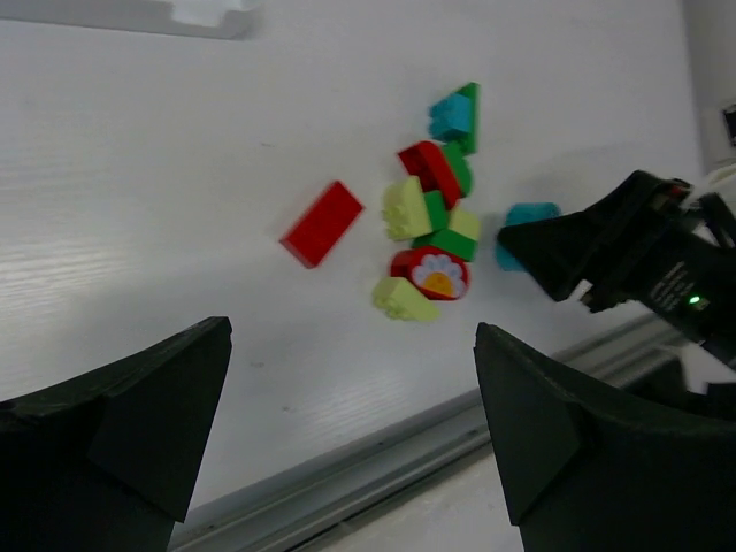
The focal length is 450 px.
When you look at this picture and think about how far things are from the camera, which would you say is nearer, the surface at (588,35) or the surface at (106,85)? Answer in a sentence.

The surface at (106,85) is nearer.

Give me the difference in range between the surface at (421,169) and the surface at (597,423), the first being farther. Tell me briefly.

Around 30.8 centimetres deeper.

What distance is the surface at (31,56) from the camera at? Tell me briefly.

About 26.0 centimetres.

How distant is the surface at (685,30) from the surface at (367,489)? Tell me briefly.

Looks like 78.1 centimetres.

